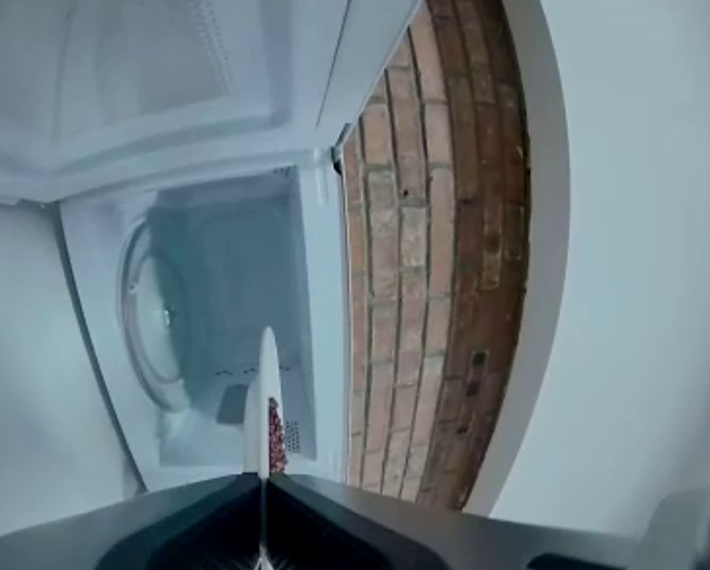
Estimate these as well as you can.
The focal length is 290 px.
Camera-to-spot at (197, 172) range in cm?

19.5 centimetres

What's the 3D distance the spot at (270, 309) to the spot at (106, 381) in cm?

28.9 centimetres

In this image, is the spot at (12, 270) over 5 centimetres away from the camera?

yes

